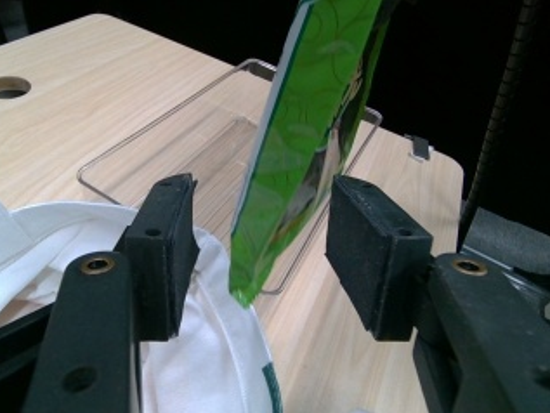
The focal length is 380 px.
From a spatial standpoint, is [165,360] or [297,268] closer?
[165,360]

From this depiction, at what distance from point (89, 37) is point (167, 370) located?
20.06 inches

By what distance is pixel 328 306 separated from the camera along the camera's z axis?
314 millimetres

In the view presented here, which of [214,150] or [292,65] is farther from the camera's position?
[214,150]

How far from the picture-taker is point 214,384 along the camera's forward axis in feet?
0.677

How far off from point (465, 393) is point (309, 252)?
0.286m

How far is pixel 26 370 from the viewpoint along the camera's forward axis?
0.060m

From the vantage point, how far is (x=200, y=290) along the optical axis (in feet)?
0.687

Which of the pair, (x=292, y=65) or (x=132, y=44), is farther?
(x=132, y=44)

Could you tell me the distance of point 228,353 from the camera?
7.89 inches

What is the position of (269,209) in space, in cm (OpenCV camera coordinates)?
(-0.2, 0.1, 13.1)

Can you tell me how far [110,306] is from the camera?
0.060 metres

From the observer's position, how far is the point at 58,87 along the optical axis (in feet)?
1.391

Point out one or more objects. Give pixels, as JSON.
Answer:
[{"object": "clear tray", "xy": [157, 139]}]

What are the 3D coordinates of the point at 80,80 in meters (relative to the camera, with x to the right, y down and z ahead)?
(-0.241, -0.156, 0.444)

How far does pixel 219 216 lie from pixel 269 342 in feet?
0.414

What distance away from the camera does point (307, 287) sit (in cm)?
32.2

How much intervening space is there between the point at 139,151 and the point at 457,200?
359 mm
